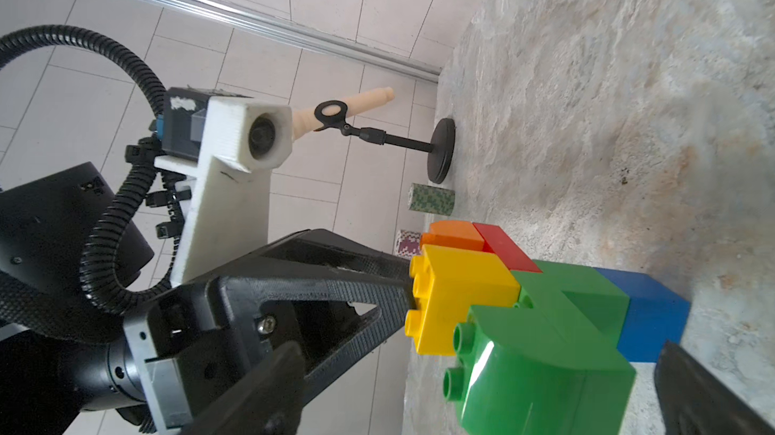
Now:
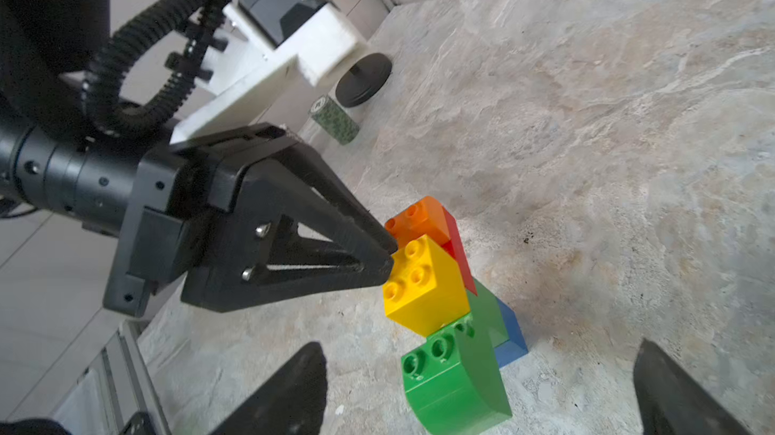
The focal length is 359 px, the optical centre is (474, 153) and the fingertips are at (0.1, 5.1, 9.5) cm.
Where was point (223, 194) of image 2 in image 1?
[206, 314]
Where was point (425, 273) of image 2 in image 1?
[428, 276]
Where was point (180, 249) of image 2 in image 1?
[187, 382]
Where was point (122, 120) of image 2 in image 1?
[131, 298]
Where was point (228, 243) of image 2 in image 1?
[243, 354]
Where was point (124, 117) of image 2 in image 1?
[134, 294]
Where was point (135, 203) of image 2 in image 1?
[139, 362]
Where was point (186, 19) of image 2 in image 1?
[147, 192]
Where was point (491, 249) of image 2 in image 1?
[595, 218]
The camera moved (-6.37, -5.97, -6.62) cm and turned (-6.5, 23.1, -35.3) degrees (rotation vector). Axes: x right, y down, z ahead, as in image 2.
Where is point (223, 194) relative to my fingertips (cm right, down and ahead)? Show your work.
Match in image 1: (206, 314)
Lens distortion: small
With the camera's turn undone = (206, 314) rotated by (6.5, -23.1, 35.3) degrees = (-201, 0)
Shift in x = -201 - 223 = -424 px
Pixels from centre = -201 - 474 = -675 px
Depth = (focal length * move right - pixels from centre * move ahead) / shift = (359 * (-6.37) - (-675) * (-6.62)) / (-424) = (-2286.83 - 4468.5) / (-424) = -6755.33 / (-424) = 15.9 cm
Right of the camera = (x - centre x) * depth / focal length = (223 - 474) * 15.9 / 359 = -11.1 cm
Down from the camera = (y - centre y) * depth / focal length = (194 - 153) * 15.9 / 359 = 1.8 cm
From the fingertips = (right, down, depth) - fingertips = (-11.1, 1.8, 15.9) - (0.1, 5.1, 9.5) = (-11.2, -3.3, 6.4) cm
If I closed now, would that point be between the fingertips? no
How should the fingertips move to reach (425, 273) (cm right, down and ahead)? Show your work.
Match in image 1: (428, 276)
Lens distortion: small
With the camera's turn undone = (428, 276) rotated by (6.5, -23.1, 35.3) degrees = (212, 148)
Shift in x = 212 - 425 = -213 px
Pixels from centre = 212 - 474 = -262 px
Depth = (focal length * move right - pixels from centre * move ahead) / shift = (359 * (-6.37) - (-262) * (-6.62)) / (-213) = (-2286.83 - 1734.44) / (-213) = -4021.27 / (-213) = 18.9 cm
Right of the camera ~ -2.6 cm
Down from the camera ~ 5.8 cm
From the fingertips = (right, down, depth) - fingertips = (-2.6, 5.8, 18.9) - (0.1, 5.1, 9.5) = (-2.7, 0.7, 9.4) cm
If I closed now, would that point be between the fingertips? no
